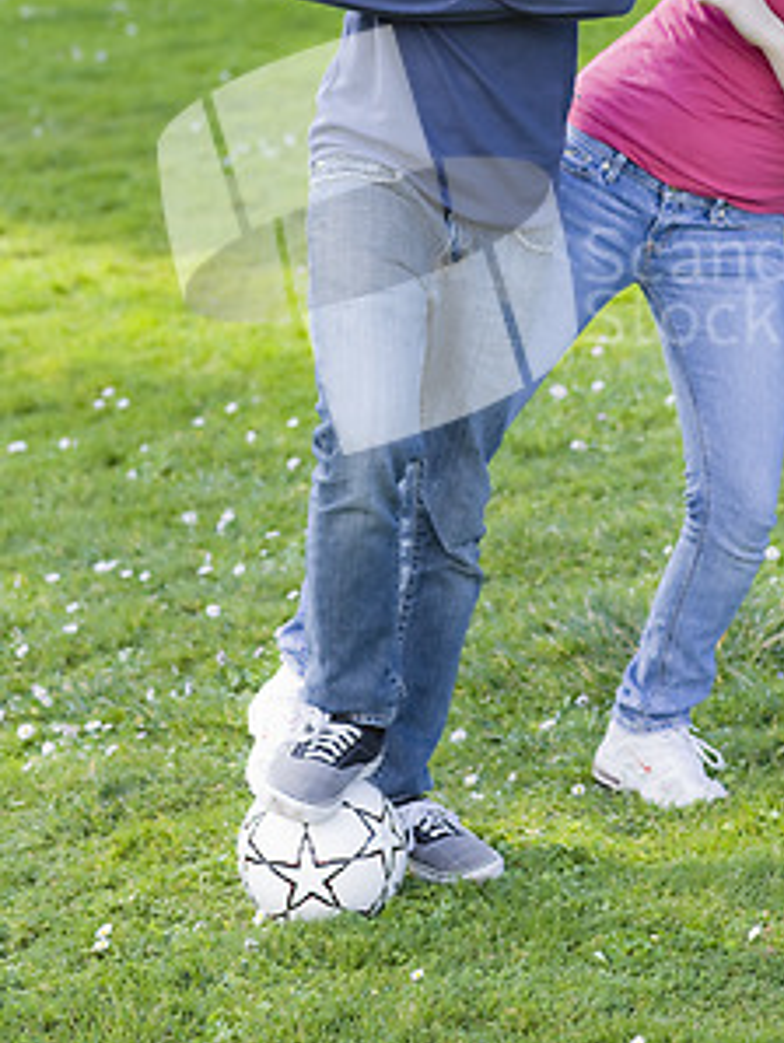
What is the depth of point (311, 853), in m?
8.102
